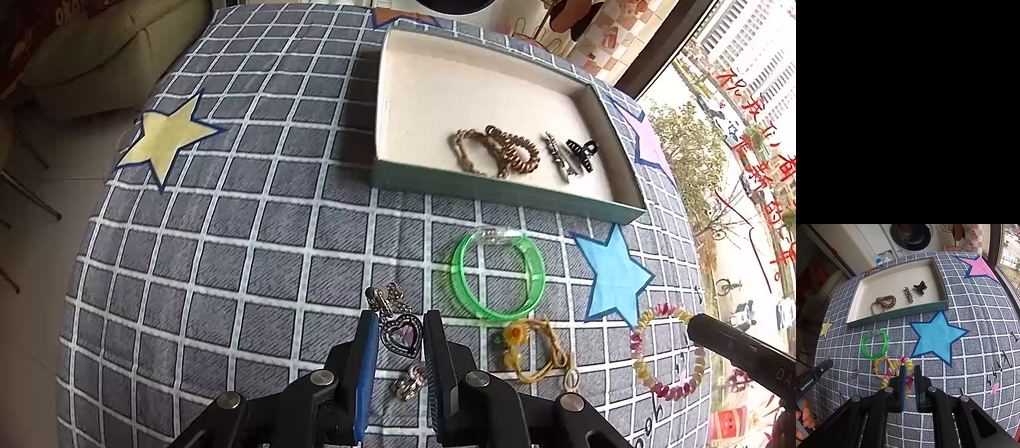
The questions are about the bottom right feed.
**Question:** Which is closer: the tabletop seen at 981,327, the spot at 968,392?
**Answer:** spot at 968,392

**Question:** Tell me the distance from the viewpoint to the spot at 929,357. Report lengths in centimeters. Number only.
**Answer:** 21.3

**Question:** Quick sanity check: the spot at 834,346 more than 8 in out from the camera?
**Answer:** yep

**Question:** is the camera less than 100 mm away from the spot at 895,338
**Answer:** nope

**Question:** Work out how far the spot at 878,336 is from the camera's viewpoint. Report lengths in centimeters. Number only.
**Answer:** 27.3

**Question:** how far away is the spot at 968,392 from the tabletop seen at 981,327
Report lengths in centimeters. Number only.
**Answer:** 14.1

